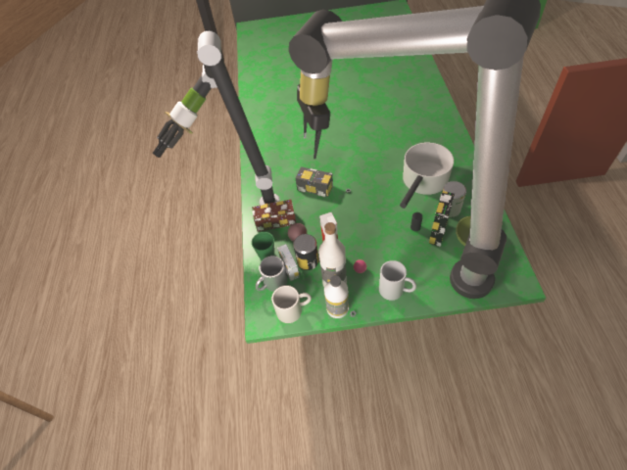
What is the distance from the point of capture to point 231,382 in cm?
191.9

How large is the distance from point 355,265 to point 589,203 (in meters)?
1.57

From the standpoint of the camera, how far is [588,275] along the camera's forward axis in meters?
2.08

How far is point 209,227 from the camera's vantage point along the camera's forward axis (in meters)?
2.42

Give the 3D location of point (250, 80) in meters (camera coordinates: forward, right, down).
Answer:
(2.109, -0.295, -0.721)

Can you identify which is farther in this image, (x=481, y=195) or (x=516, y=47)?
(x=481, y=195)

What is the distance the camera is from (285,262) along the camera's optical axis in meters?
1.42

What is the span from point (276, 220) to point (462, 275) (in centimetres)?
63.4

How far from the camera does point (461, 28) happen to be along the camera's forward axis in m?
0.80

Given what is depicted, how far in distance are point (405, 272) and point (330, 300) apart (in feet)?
0.78

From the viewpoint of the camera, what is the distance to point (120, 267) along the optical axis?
2311 mm

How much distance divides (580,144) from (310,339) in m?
1.60

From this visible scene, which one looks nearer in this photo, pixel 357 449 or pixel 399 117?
pixel 357 449

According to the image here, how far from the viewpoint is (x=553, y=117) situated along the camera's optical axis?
2023 mm

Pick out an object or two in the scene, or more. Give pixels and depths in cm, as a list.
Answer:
- box (288, 262): 141.7 cm
- pot (426, 165): 170.3 cm
- mug (394, 274): 140.6 cm
- bottle (332, 256): 126.5 cm

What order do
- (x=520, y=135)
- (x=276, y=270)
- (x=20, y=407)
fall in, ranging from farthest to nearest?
1. (x=520, y=135)
2. (x=20, y=407)
3. (x=276, y=270)

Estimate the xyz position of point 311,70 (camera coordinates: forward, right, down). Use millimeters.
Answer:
(1051, -6, -384)

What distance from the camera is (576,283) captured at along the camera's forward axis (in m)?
2.06
